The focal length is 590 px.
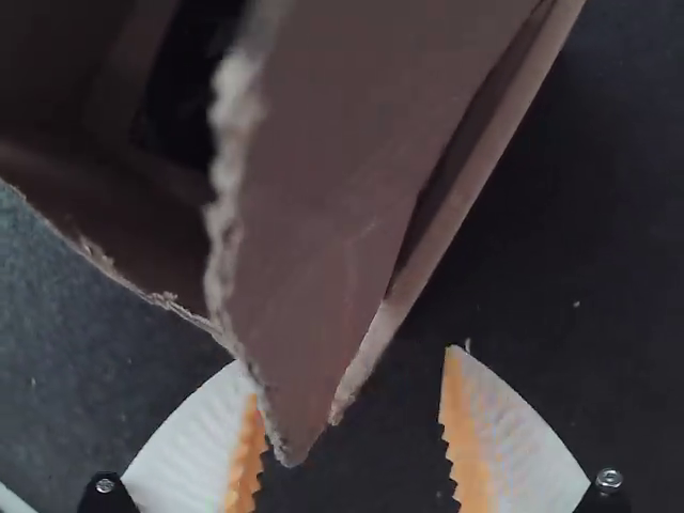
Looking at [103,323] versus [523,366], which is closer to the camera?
[523,366]

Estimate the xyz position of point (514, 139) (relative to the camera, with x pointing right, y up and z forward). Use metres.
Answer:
(0.058, 0.046, 0.196)

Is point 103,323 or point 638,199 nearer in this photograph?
point 638,199

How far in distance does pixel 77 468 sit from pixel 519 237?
233 millimetres

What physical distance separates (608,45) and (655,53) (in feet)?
0.067

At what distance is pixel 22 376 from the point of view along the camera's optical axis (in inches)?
10.01

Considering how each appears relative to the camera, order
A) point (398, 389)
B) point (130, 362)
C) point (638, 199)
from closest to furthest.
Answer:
point (638, 199) < point (398, 389) < point (130, 362)

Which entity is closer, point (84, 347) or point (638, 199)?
point (638, 199)

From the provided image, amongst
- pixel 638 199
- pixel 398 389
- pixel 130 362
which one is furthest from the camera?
pixel 130 362

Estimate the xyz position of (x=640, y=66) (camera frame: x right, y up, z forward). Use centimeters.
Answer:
(10.9, 7.6, 18.2)

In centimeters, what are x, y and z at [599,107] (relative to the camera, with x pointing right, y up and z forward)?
(9.0, 5.8, 18.8)

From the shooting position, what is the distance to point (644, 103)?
0.183 m

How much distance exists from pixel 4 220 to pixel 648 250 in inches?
11.39

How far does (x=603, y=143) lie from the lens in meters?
0.189

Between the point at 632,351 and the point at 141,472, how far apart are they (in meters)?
0.171

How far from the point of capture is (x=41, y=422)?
0.255 meters

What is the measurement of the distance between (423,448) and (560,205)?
0.337 ft

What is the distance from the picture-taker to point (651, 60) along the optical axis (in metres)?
0.181

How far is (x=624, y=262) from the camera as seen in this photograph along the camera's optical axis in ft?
0.627

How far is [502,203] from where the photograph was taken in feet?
0.653

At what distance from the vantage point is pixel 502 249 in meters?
0.200

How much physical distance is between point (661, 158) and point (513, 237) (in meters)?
0.066

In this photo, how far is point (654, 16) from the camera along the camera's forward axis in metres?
0.178
